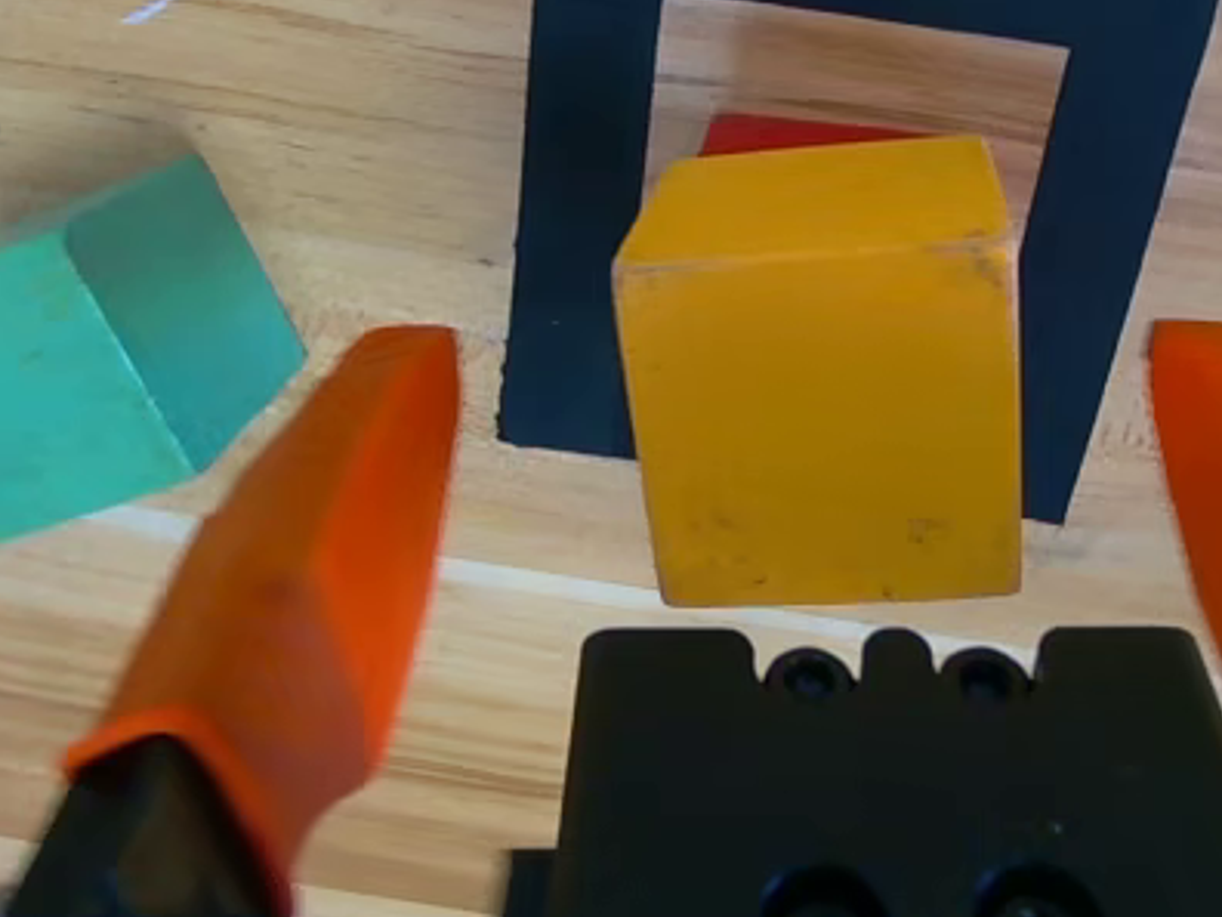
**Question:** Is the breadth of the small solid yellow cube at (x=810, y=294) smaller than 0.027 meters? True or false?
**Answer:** False

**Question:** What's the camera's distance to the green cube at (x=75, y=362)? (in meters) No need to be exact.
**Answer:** The camera is 0.17 meters from the green cube at (x=75, y=362).

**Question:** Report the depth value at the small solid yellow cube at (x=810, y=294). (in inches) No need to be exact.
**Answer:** Depth: 5 inches.

